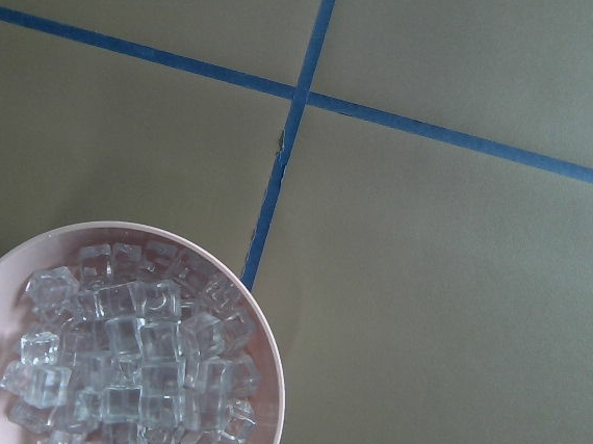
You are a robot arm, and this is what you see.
the ice at (39,348) width (real) (centimeters) = 2.3
depth reading for the ice at (39,348) (centimeters) = 31.4
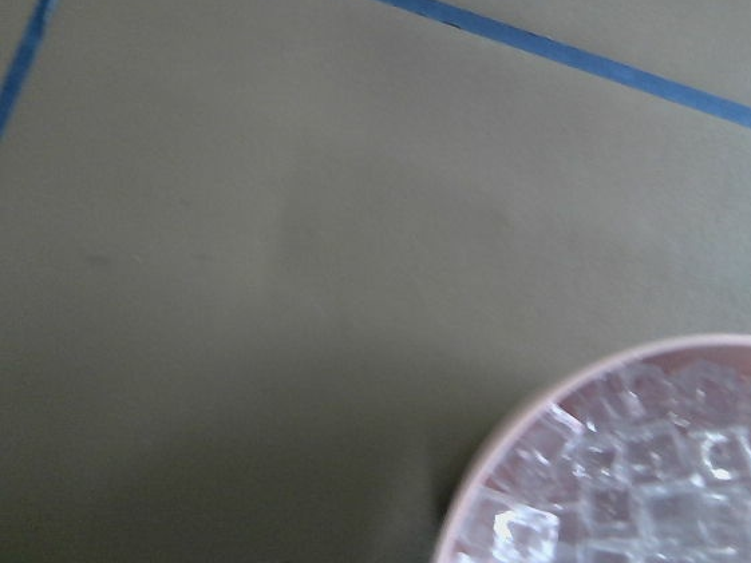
depth reading for the ice at (656,452) (centimeters) = 25.3
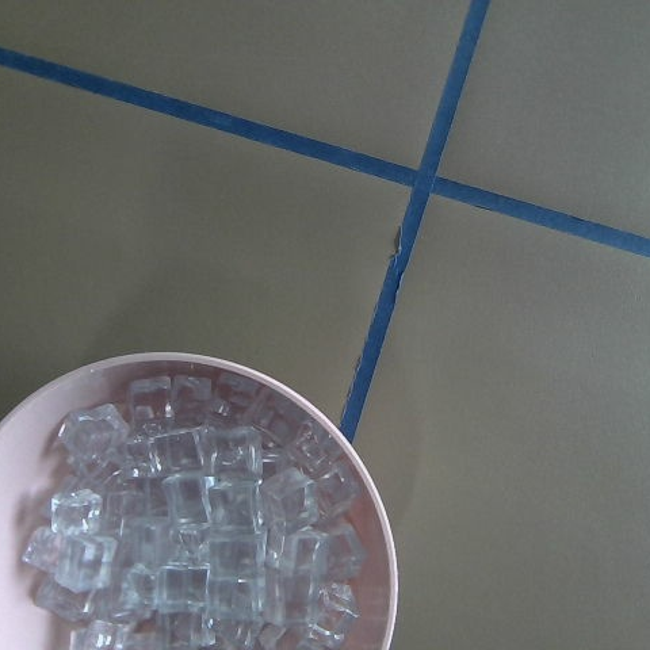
depth reading for the pink bowl at (16,467) (centimeters) = 30.4
